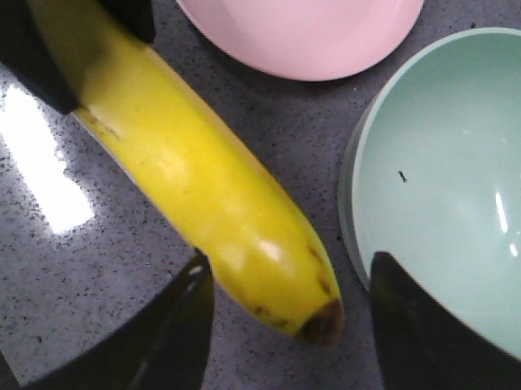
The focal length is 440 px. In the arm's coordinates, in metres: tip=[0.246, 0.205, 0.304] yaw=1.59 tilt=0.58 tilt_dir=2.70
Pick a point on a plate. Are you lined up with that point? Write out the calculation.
Plate: at (297, 3)
Going straight down, the gripper lands at: (273, 277)
Gap right in the image ≈ 0.058 m
Gap up in the image ≈ 0.179 m
Image right, in the arm's axes = (cos(yaw), sin(yaw)) = (cos(1.59), sin(1.59)) = (-0.019, 1.000)
Image up, in the arm's axes = (-sin(yaw), cos(yaw)) = (-1.000, -0.019)
Move = gap right · image right + gap up · image up = 0.058 · (-0.019, 1.000) + 0.179 · (-1.000, -0.019) = (-0.180, 0.055) m
Target = tip + move = (0.246, 0.205) + (-0.180, 0.055) = (0.066, 0.260) m
Length of the move = √((-0.180)² + 0.055²) = 0.188 m
Lined up (within 0.02 m)? 0.188 ≥ 0.02, so no
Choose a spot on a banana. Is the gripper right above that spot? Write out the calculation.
Banana: at (189, 155)
Going straight down, the gripper lands at: (273, 277)
Gap right in the image ≈ -0.025 m
Gap up in the image ≈ 0.040 m
Image right, in the arm's axes = (cos(yaw), sin(yaw)) = (cos(1.59), sin(1.59)) = (-0.019, 1.000)
Image up, in the arm's axes = (-sin(yaw), cos(yaw)) = (-1.000, -0.019)
Move = gap right · image right + gap up · image up = -0.025 · (-0.019, 1.000) + 0.040 · (-1.000, -0.019) = (-0.040, -0.026) m
Target = tip + move = (0.246, 0.205) + (-0.040, -0.026) = (0.206, 0.179) m
Length of the move = √((-0.040)² + (-0.026)²) = 0.048 m
Lined up (within 0.02 m)? 0.048 ≥ 0.02, so no
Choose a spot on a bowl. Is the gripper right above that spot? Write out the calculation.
Bowl: at (470, 182)
Going straight down, the gripper lands at: (273, 277)
Gap right in the image ≈ 0.193 m
Gap up in the image ≈ 0.048 m
Image right, in the arm's axes = (cos(yaw), sin(yaw)) = (cos(1.59), sin(1.59)) = (-0.019, 1.000)
Image up, in the arm's axes = (-sin(yaw), cos(yaw)) = (-1.000, -0.019)
Move = gap right · image right + gap up · image up = 0.193 · (-0.019, 1.000) + 0.048 · (-1.000, -0.019) = (-0.052, 0.192) m
Target = tip + move = (0.246, 0.205) + (-0.052, 0.192) = (0.194, 0.397) m
Length of the move = √((-0.052)² + 0.192²) = 0.199 m
Lined up (within 0.02 m)? 0.199 ≥ 0.02, so no
